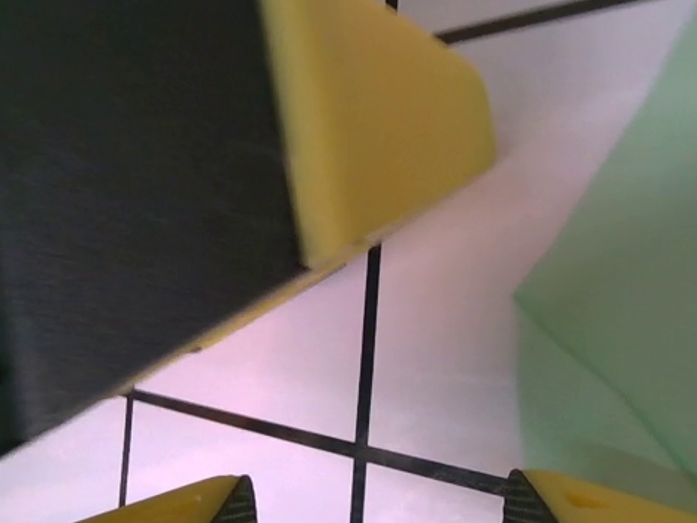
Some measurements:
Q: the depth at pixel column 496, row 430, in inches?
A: 4.8 in
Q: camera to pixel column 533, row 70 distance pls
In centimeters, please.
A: 12.5 cm
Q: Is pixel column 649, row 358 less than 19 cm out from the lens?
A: Yes
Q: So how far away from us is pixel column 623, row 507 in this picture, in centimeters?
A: 7.3 cm
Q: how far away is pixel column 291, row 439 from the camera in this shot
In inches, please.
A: 6.2 in
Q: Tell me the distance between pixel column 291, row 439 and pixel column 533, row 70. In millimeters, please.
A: 109 mm
